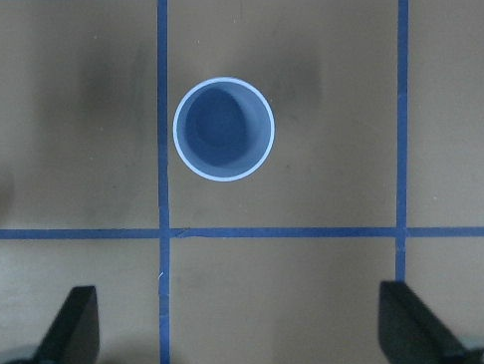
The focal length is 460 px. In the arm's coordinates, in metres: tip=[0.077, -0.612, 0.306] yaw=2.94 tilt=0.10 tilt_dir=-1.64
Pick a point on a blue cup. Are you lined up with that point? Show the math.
Blue cup: pixel (224, 121)
Where the gripper would land: (219, 187)
Offset right in the picture ≈ 0.007 m
Offset up in the picture ≈ 0.066 m
Picture right, in the arm's axes = (cos(yaw), sin(yaw)) = (cos(2.94), sin(2.94)) = (-0.980, 0.200)
Picture up, in the arm's axes = (-sin(yaw), cos(yaw)) = (-0.200, -0.980)
Move = offset right × picture right + offset up × picture up = 0.007 × (-0.980, 0.200) + 0.066 × (-0.200, -0.980) = (-0.020, -0.063) m
Goal = tip + move = (0.077, -0.612) + (-0.020, -0.063) = (0.057, -0.675) m
Distance to move = √((-0.020)² + (-0.063)²) = 0.066 m
Lined up (within 0.02 m)? 0.066 ≥ 0.02, so no
